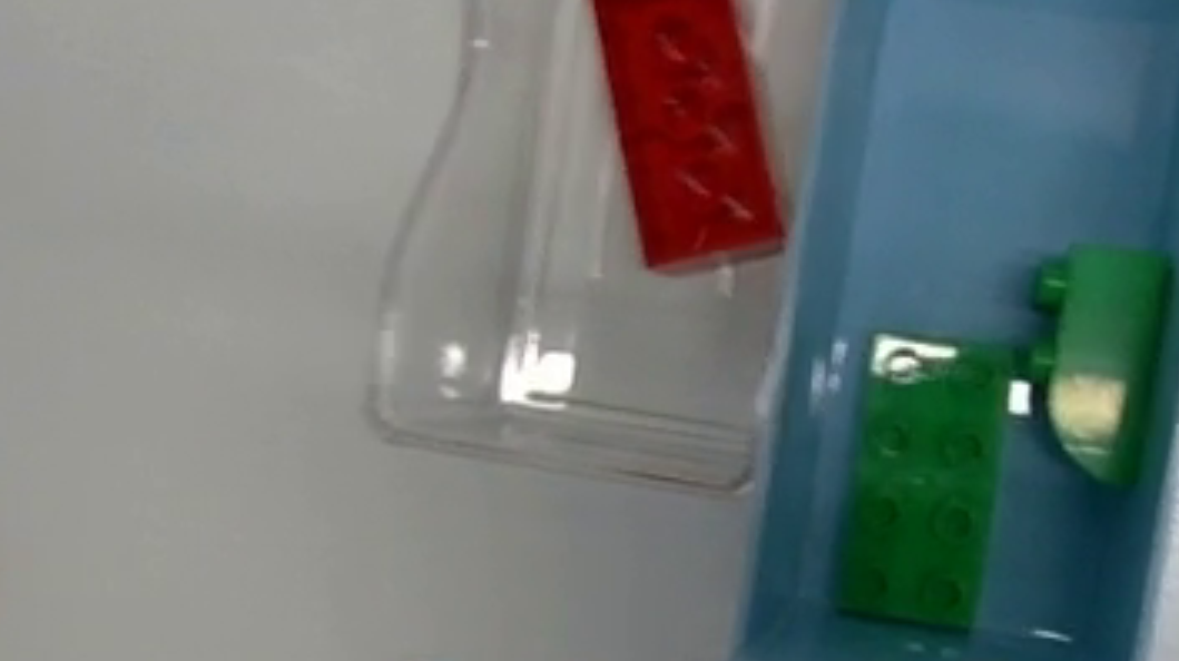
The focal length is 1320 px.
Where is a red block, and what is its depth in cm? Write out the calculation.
Location: (669, 21)
Edges: (620, 126), (758, 98)
Apparent size = sqrt((758 - 620)**2 + (126 - 98)**2) = 141 px
Actual size ~ 3.1 cm
Distance = focal length * actual size / apparent size = 1320 * 3.1 / 141 = 29.0 cm
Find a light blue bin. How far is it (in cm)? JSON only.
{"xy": [1040, 58], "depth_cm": 29.2}
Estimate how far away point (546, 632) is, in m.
0.325
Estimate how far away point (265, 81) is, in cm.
32.8
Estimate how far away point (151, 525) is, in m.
0.341
